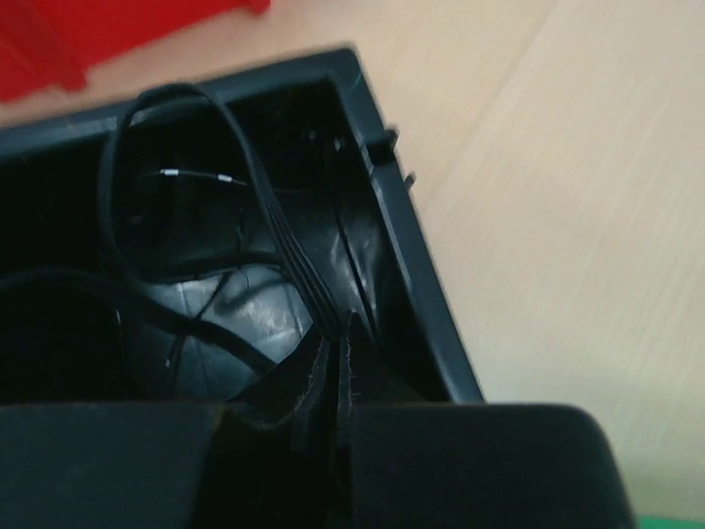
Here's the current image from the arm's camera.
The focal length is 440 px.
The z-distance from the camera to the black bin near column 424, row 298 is 11 cm.
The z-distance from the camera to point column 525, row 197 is 20 cm.
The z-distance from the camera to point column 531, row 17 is 22 cm.
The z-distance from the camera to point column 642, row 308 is 19 cm.
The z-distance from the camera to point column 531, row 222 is 20 cm.
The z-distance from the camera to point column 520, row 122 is 21 cm.
